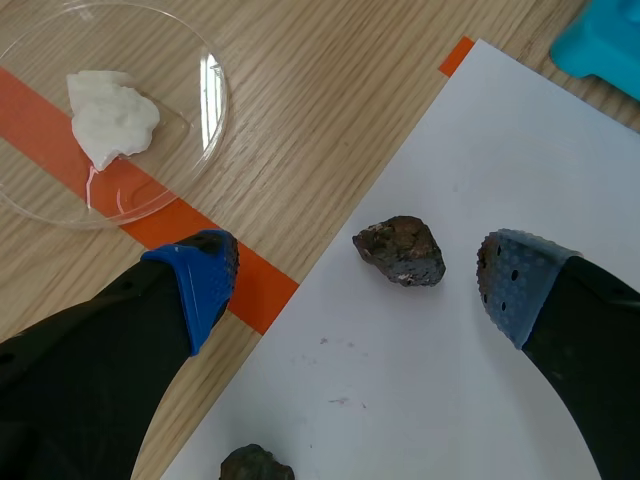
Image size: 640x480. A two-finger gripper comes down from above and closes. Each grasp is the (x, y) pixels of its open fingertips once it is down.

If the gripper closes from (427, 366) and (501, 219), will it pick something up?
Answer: No

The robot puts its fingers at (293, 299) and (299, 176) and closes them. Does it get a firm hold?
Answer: No

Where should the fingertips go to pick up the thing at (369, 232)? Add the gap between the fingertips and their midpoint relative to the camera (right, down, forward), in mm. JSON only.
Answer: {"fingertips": [[390, 196], [397, 321]], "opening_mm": 41, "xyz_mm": [22, 3, 126]}

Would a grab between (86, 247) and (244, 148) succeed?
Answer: No

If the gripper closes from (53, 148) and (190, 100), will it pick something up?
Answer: Yes

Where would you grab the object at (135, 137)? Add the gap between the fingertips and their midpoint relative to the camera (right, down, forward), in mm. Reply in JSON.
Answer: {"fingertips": [[57, 171], [176, 82]], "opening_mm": 51, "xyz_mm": [-72, -43, 137]}

